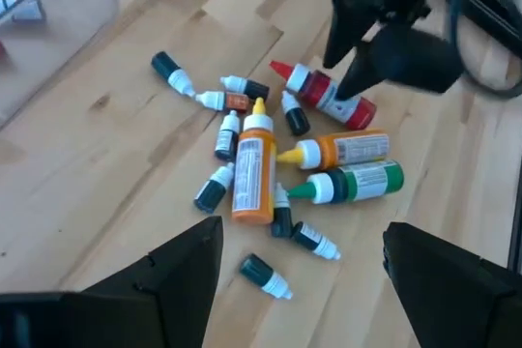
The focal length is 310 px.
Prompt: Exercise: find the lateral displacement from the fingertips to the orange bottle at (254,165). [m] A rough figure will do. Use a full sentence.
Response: The lateral offset of the orange bottle at (254,165) from the gripper fingertips is 0.03 metres to the left.

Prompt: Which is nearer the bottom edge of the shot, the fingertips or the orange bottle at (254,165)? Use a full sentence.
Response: The fingertips are nearer the bottom of the shot than the orange bottle at (254,165).

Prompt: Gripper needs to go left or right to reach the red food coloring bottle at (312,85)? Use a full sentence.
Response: The side of the gripper that the red food coloring bottle at (312,85) is on is the right.

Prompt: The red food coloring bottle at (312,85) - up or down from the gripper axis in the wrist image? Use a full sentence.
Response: In this camera frame, the fingers aim at the red food coloring bottle at (312,85) once they move up.

